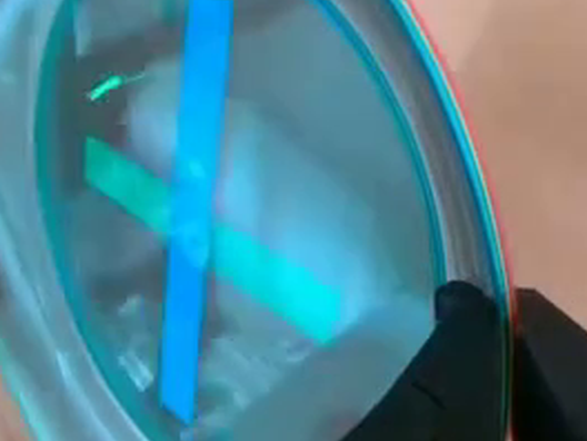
<question>Compute the depth of the blue plate located at x=192, y=152 in camera coordinates. Use mm.</question>
<answer>173 millimetres</answer>
<question>The surface at x=370, y=346 and the blue plate located at x=192, y=152: distance? Use mm.</question>
<answer>63 millimetres</answer>
<question>Let me know the depth of the surface at x=347, y=261. Use mm.</question>
<answer>148 millimetres</answer>
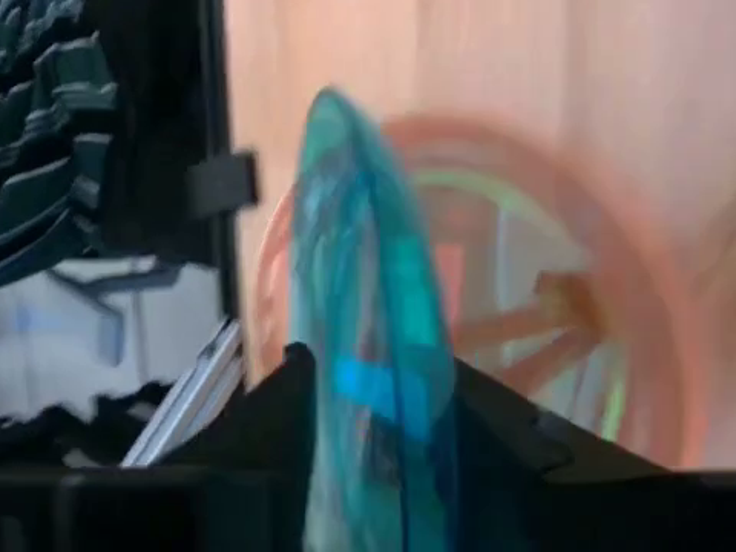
<question>Compute the depth of the blurred pink plate located at x=646, y=308 in camera coordinates. Use mm.</question>
<answer>138 millimetres</answer>
<question>The blurred pink plate located at x=646, y=308 and the surface at x=236, y=244: distance? Use mm.</question>
<answer>179 millimetres</answer>
<question>Let me know the depth of the surface at x=236, y=244. Use mm.</question>
<answer>246 millimetres</answer>
